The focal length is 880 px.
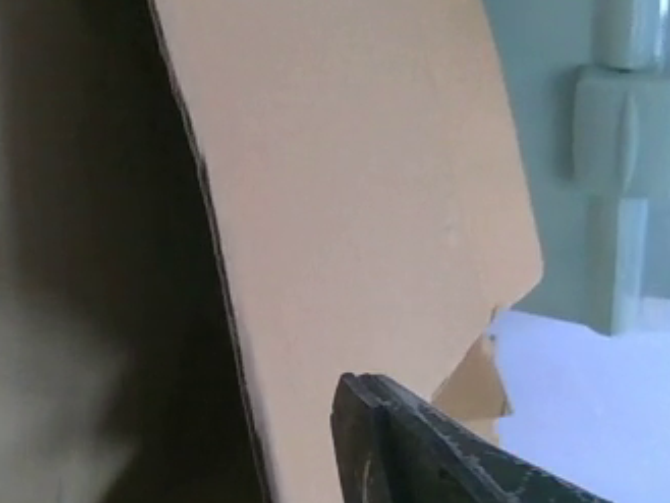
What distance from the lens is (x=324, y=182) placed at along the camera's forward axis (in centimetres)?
25.1

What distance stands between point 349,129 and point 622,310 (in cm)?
42.1

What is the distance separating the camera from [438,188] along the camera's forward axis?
368 millimetres

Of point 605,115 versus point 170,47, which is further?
point 605,115

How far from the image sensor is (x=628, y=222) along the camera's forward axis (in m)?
0.585

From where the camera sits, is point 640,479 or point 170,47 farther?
point 640,479

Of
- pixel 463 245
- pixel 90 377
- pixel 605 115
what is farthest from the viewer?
pixel 605 115

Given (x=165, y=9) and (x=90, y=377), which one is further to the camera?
(x=90, y=377)

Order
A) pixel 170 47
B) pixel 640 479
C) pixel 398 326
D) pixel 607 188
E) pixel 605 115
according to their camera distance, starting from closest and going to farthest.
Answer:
1. pixel 170 47
2. pixel 398 326
3. pixel 605 115
4. pixel 607 188
5. pixel 640 479

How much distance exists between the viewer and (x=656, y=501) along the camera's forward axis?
85.0 cm

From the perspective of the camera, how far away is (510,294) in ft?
1.466

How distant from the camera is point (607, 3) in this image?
1.557ft

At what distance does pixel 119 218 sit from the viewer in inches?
8.45

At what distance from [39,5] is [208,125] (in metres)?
0.044

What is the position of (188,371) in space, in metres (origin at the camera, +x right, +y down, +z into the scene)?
(-0.045, 0.036, 0.261)

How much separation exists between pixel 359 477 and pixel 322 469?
0.081 meters

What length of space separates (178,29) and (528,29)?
0.356 metres

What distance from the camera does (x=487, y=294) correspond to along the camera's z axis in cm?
42.0

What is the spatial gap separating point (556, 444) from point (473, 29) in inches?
20.51

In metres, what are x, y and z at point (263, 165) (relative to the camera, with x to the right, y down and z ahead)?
(-0.018, -0.021, 0.213)

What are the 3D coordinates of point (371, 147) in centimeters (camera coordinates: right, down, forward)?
(1.1, -3.4, 29.6)

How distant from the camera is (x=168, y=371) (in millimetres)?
249
